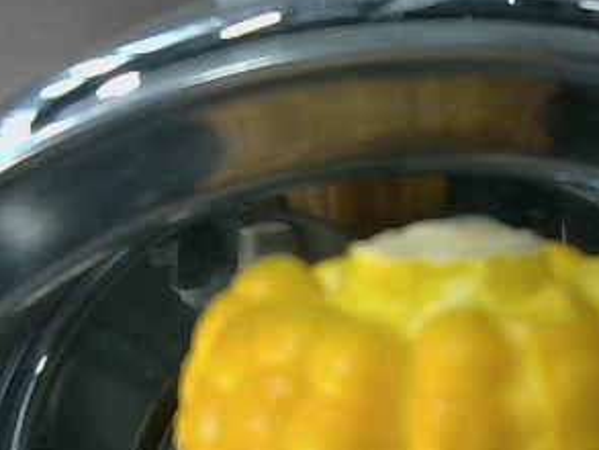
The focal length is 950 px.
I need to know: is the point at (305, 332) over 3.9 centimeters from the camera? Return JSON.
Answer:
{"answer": true}
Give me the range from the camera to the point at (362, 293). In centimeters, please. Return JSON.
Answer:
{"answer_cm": 9.4}
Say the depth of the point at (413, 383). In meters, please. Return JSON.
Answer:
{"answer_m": 0.087}
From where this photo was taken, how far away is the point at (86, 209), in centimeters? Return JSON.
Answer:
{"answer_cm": 13.3}
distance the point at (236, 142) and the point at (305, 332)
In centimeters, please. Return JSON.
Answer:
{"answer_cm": 4.5}
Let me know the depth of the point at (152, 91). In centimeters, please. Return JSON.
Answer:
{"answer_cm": 12.6}
